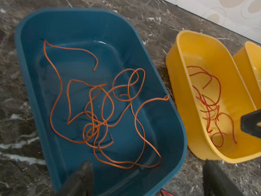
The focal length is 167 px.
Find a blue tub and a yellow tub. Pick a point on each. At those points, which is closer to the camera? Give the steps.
Blue tub: at (77, 29), depth ≈ 26.6 cm
Yellow tub: at (200, 47), depth ≈ 40.6 cm
Compare the depths: 26.6 < 40.6
Closer: blue tub
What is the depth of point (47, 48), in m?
0.25
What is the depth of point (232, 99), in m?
0.38
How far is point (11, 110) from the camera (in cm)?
20.5
